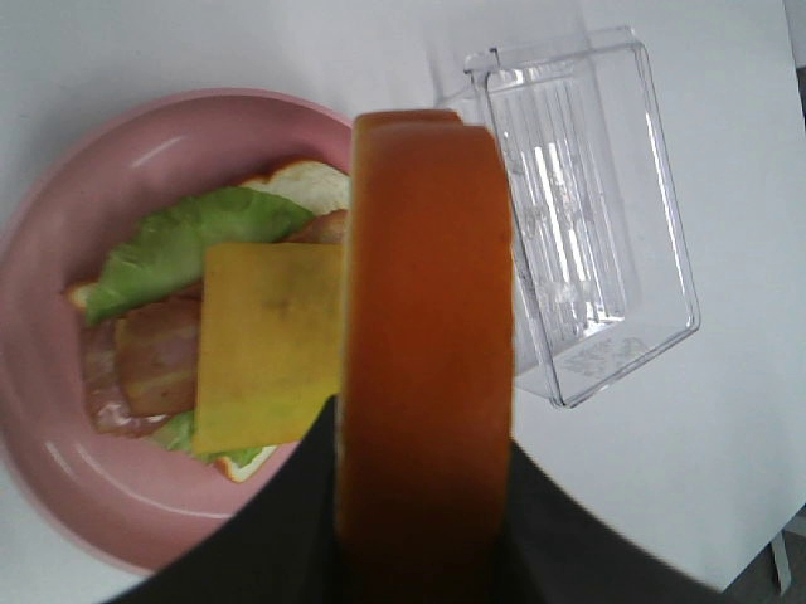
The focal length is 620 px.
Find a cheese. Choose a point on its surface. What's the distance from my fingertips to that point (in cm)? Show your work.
Where the fingertips would meet: pixel (400, 437), depth ≈ 12.1 cm
Cheese: pixel (272, 296), depth ≈ 26.3 cm
Forward = object depth - fingertip depth = 26.3 - 12.1 = 14.2 cm
Right of the fingertips ≈ -5.4 cm
Down from the fingertips ≈ -2.2 cm
Total distance = sqrt(forward^2 + right^2 + down^2) = sqrt(14.2^2 + (-5.4)^2 + (-2.2)^2) = 15.4 cm
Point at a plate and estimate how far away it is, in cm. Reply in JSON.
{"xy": [139, 502], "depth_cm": 25.8}
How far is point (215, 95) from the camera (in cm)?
25.8
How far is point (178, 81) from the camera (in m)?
0.282
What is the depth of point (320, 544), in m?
0.071
